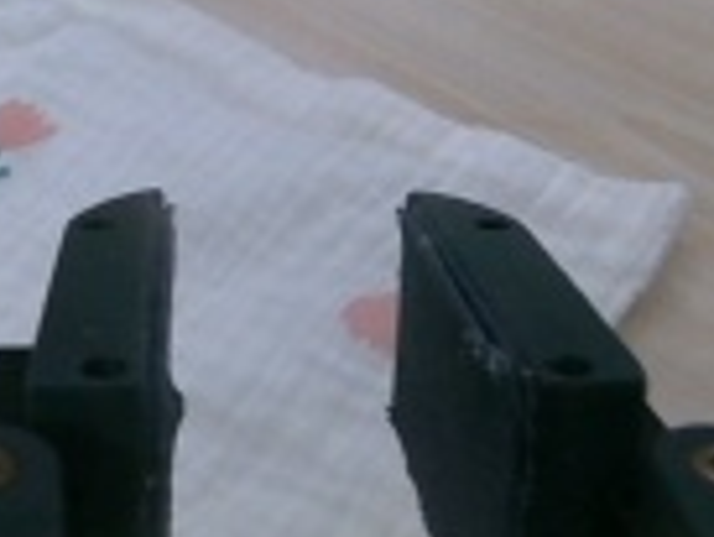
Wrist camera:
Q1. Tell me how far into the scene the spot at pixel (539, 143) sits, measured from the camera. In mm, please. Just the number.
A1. 246

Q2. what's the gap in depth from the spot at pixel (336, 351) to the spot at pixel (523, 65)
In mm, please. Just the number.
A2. 40

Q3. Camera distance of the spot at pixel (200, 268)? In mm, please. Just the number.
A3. 228

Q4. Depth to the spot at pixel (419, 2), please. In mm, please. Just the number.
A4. 269

